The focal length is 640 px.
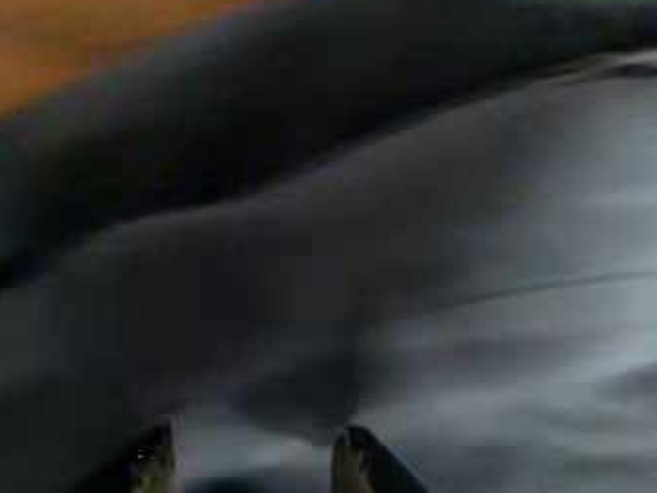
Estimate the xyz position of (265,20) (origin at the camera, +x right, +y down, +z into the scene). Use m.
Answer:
(-0.008, -0.027, 0.076)

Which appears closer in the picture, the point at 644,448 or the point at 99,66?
the point at 99,66

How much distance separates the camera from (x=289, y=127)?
3.18 inches

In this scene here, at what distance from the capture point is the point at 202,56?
0.076 m

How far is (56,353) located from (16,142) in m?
0.027

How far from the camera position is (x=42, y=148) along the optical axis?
74mm

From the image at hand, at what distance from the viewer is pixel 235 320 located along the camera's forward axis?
0.086m

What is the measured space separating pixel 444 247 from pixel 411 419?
27mm

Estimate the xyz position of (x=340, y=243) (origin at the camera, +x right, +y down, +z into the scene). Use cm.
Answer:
(0.1, 0.0, 8.7)

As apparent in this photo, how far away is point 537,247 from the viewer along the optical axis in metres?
0.094

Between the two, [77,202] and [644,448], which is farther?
[644,448]

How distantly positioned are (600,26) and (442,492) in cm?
7.3

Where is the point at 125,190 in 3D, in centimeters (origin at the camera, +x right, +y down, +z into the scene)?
(-2.6, -0.7, 7.8)

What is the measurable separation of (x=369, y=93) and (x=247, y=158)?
18mm

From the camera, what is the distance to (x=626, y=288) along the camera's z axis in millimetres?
100

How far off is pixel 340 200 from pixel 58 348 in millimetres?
41

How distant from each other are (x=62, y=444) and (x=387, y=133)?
0.199 feet

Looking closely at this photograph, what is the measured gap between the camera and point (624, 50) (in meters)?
0.090

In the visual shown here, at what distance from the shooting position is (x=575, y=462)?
111 millimetres

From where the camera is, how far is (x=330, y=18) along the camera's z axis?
0.078m
